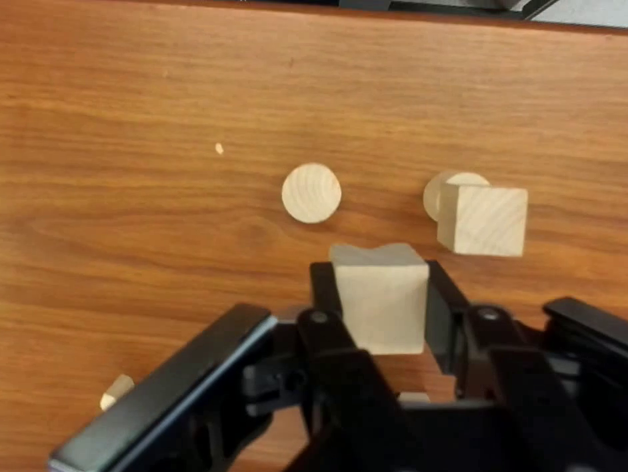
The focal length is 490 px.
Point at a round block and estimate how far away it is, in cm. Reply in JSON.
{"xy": [312, 185], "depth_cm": 24.4}
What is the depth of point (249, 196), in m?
0.277
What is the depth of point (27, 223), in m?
0.288
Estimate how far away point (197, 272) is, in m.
0.287
